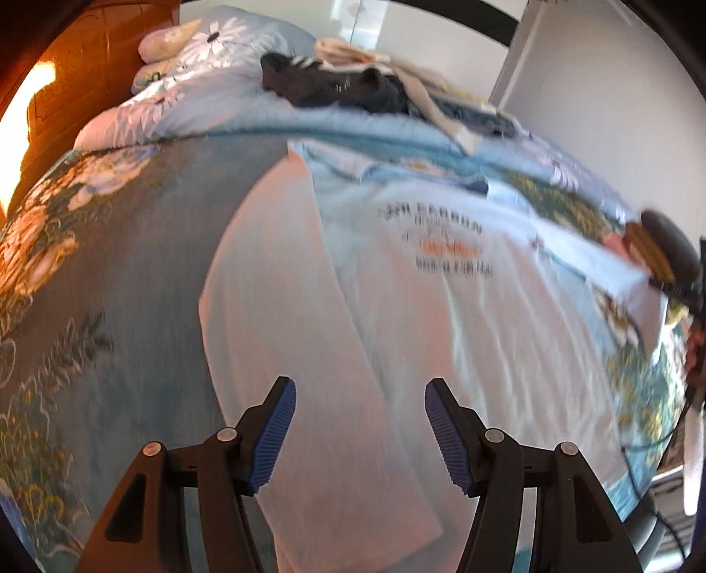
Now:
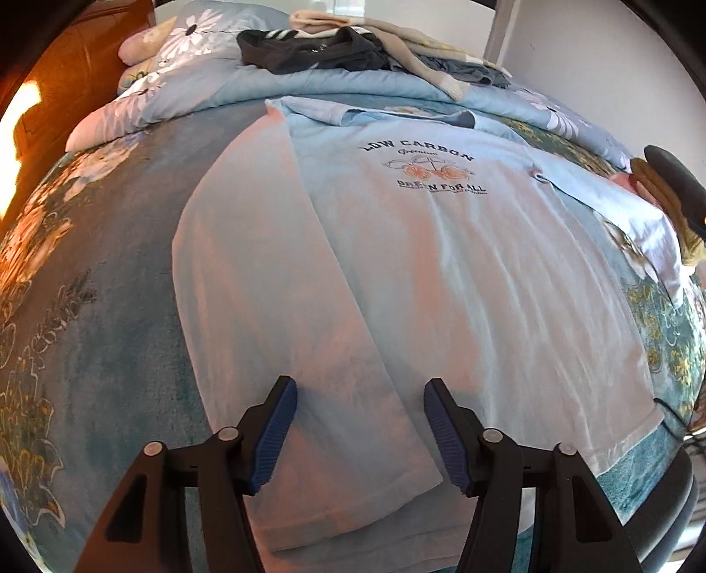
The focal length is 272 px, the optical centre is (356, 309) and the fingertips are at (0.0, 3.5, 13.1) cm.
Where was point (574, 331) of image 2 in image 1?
[555, 410]
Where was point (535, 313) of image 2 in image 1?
[525, 398]
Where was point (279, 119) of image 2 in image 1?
[303, 170]
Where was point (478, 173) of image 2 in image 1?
[487, 248]
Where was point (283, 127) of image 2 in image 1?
[307, 180]
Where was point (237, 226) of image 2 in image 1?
[265, 297]
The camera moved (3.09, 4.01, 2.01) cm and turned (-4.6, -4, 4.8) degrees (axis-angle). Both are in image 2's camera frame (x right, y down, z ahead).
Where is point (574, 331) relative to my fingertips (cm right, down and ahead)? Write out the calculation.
In image 1: (555, 410)
Lens distortion: too large to triangulate
Estimated depth ≈ 14.5 cm
Right of the camera ≈ 15.3 cm
Down from the camera ≈ 1.5 cm
From the fingertips = (right, down, depth) − fingertips = (15.3, 1.5, 14.5) − (0.0, 3.5, 13.1) = (15.3, -2.0, 1.4) cm
Between the fingers? no
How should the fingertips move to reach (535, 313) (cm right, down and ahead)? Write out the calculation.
In image 1: (525, 398)
Lens distortion: too large to triangulate
Estimated depth ≈ 14.9 cm
Right of the camera ≈ 11.6 cm
Down from the camera ≈ 0.2 cm
From the fingertips = (right, down, depth) − fingertips = (11.6, 0.2, 14.9) − (0.0, 3.5, 13.1) = (11.6, -3.3, 1.8) cm
Between the fingers? no
